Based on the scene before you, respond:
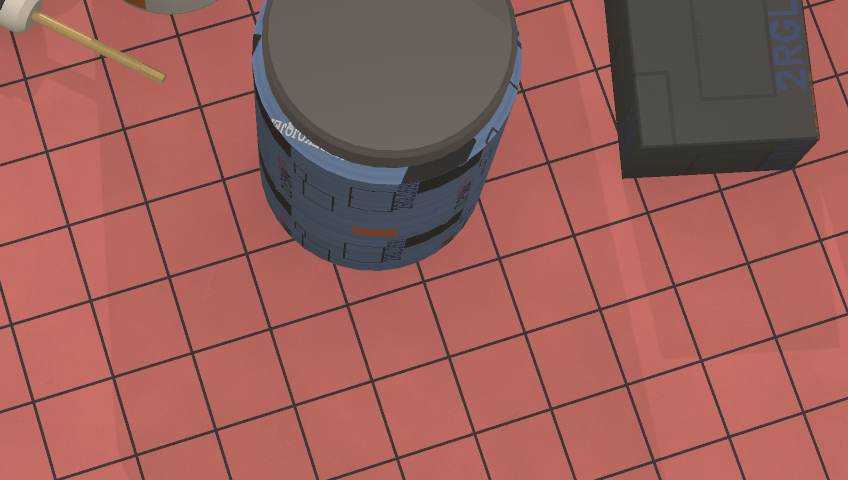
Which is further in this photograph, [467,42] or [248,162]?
[248,162]

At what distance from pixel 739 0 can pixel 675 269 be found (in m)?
0.11

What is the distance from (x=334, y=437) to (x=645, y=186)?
15.9cm

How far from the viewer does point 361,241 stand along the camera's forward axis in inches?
27.04

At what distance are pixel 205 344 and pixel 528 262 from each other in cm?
12.9

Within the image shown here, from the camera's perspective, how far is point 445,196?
0.65 metres

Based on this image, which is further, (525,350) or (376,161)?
(525,350)

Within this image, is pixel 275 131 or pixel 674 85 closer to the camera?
pixel 275 131

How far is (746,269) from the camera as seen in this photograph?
74.8 centimetres

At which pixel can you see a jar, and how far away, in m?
(380, 120), 0.594 m

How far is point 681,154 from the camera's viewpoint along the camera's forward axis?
724 millimetres

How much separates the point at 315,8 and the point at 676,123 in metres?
0.17

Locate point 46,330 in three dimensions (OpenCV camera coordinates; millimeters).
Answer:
(-144, 35, 725)

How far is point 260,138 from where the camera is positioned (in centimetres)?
66.9

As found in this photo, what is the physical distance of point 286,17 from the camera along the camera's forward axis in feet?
1.97

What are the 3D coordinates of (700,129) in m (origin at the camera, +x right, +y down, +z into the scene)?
(0.104, -0.042, 0.714)

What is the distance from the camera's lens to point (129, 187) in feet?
2.43

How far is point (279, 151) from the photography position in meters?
0.64
